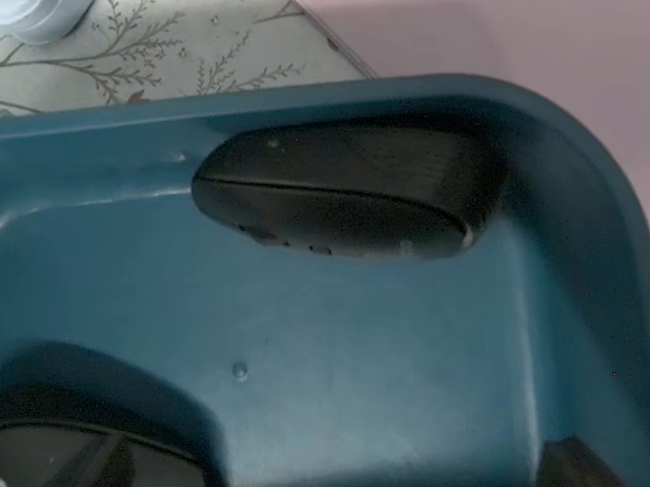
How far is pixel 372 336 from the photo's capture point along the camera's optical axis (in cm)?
20.0

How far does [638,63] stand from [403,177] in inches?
4.44

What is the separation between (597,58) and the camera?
183mm

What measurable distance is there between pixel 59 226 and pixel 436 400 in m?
0.156

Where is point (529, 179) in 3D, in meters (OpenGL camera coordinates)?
(0.067, 0.020, -0.168)

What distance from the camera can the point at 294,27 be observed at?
0.651 feet

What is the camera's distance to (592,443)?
169 millimetres

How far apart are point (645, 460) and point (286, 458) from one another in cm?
12.0

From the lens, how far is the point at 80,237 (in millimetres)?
207

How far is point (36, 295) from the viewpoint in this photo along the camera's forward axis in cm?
21.1

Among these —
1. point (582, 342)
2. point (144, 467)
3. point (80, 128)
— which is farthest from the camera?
point (144, 467)

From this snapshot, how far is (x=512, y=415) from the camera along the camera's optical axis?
197mm

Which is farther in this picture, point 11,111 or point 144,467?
point 11,111

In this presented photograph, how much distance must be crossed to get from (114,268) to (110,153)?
5.4 centimetres

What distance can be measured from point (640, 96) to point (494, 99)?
3.55 inches

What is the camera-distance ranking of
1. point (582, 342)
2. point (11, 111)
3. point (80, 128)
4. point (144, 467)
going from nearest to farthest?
point (80, 128) → point (582, 342) → point (144, 467) → point (11, 111)

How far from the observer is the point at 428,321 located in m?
0.197

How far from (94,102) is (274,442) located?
14.2cm

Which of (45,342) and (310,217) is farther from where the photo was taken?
(45,342)

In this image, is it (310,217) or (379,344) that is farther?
(379,344)

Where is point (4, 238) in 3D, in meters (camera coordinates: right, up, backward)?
(-0.125, 0.003, -0.210)

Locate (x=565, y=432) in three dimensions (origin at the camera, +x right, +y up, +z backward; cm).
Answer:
(8.2, -5.9, -18.6)

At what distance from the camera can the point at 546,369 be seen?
19.0 centimetres
